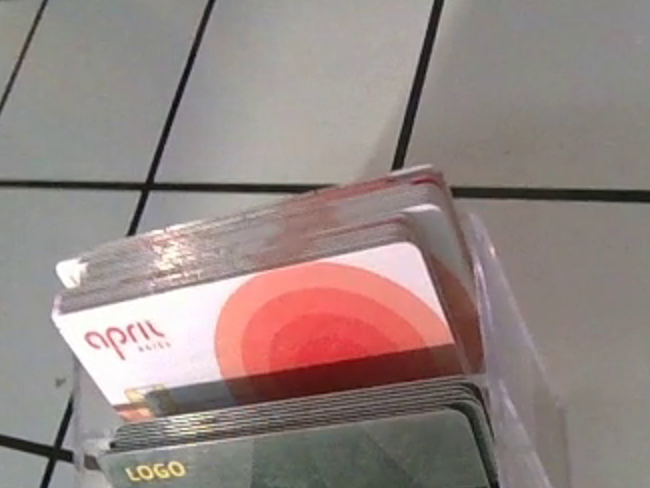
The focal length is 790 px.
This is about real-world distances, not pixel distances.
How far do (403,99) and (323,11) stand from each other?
0.186 ft

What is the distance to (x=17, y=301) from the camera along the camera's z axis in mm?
304

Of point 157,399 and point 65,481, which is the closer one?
point 157,399

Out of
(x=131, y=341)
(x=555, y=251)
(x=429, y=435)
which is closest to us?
(x=429, y=435)

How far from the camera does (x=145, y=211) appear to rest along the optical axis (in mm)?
293

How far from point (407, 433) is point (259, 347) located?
0.122 feet

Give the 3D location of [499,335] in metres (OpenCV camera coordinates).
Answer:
(0.034, 0.018, 0.153)

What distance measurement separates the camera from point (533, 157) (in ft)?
0.754

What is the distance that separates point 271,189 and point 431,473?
0.141 meters

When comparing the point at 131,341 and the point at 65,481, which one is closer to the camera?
the point at 131,341

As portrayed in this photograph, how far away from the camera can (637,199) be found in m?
0.210

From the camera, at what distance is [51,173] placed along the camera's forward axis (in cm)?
32.6

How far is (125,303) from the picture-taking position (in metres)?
0.168

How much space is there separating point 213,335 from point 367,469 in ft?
0.140

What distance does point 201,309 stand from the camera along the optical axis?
6.45 inches

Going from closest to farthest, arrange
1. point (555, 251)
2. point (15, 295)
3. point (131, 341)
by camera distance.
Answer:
1. point (131, 341)
2. point (555, 251)
3. point (15, 295)

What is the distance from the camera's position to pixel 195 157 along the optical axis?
0.293 metres

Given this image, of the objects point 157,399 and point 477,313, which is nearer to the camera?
point 477,313

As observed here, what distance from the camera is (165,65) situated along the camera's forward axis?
323 millimetres

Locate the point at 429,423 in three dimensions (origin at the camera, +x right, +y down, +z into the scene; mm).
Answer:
(20, 34, 146)

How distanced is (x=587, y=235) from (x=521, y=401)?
70 mm

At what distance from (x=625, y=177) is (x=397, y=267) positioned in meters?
0.098

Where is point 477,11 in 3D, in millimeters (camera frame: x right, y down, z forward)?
(50, -75, 263)
